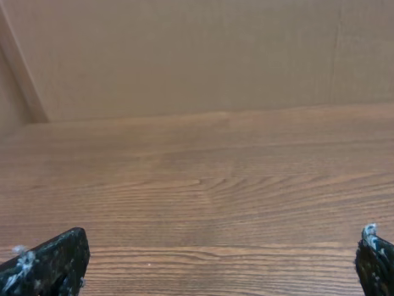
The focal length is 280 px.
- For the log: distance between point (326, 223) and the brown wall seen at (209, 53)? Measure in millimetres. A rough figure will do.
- 410 millimetres
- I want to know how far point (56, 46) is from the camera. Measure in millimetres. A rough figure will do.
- Maybe 623 millimetres.
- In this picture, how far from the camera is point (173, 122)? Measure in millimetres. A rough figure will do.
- Estimated at 609 millimetres.
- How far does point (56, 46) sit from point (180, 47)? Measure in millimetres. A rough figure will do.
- About 273 millimetres, straight-line.
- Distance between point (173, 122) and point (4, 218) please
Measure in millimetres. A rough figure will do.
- My estimate is 331 millimetres.
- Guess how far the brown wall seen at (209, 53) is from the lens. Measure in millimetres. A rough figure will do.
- It's about 572 millimetres away.
